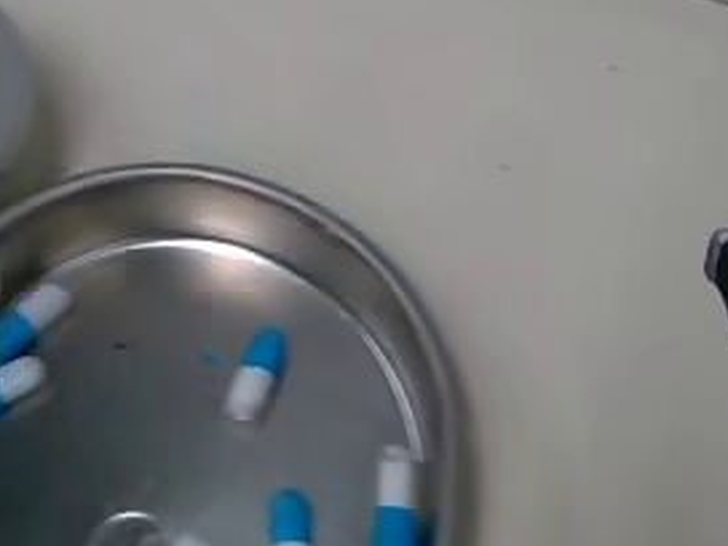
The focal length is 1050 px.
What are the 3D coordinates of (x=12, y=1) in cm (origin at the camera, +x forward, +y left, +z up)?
(26.5, 9.4, 7.2)

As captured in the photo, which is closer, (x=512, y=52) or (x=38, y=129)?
(x=38, y=129)

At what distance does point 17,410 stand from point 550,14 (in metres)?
0.169

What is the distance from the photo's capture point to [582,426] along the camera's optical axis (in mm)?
208

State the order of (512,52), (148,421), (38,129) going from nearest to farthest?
(148,421) → (38,129) → (512,52)

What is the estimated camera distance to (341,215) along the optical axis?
9.19 inches

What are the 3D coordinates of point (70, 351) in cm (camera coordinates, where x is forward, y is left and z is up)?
(21.0, 6.0, -1.6)

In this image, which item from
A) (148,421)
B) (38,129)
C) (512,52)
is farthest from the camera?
(512,52)

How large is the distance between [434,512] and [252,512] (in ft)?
0.116

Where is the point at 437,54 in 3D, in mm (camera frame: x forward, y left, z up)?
(266, -18, 56)

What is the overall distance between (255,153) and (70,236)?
4.9 centimetres

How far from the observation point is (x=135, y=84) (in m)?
0.251

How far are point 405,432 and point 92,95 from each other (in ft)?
0.376

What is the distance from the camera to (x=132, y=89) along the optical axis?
250 mm

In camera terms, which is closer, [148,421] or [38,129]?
[148,421]

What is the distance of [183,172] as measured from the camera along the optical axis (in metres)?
0.214

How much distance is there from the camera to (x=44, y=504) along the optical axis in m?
0.194

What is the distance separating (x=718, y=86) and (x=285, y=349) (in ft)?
0.438

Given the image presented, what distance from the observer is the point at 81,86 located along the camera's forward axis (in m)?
0.249

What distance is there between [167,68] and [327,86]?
1.59 inches

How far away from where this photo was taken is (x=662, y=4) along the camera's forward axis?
28.3 centimetres

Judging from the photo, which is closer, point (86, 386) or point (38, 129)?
point (86, 386)

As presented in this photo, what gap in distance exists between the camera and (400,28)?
0.271 m
